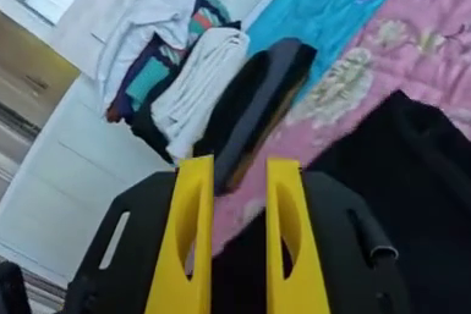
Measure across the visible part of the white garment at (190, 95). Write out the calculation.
True size ~ 31.2 cm
Edges: (166, 137), (230, 28)
Size in the image = sqrt((230 - 166)**2 + (137 - 28)**2) = 126 px
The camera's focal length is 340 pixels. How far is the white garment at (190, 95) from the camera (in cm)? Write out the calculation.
Depth = focal length * true size / size in the image = 340 * 31.2 / 126 = 84.2 cm
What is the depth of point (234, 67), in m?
0.794
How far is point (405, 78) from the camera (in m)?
0.512
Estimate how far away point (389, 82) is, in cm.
53.8
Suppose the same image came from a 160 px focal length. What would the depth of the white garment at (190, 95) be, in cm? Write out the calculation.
Depth = focal length * true size / size in the image = 160 * 31.2 / 126 = 39.6 cm
